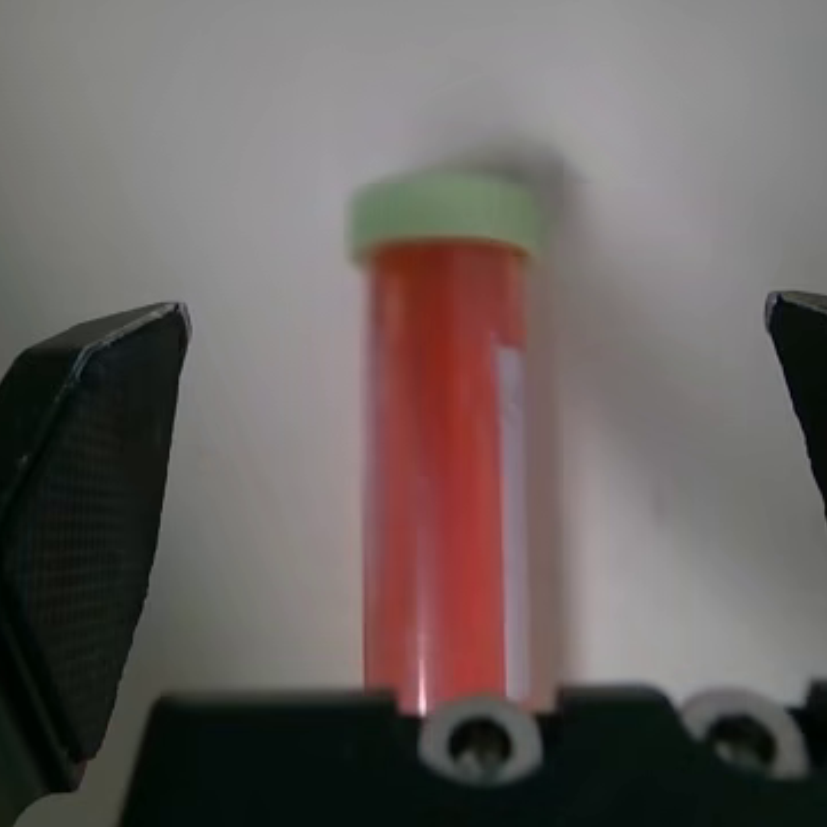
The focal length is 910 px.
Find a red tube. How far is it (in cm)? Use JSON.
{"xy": [452, 431], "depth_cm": 14.9}
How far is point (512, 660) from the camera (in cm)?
14.7
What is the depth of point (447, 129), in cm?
17.7
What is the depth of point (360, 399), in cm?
16.6
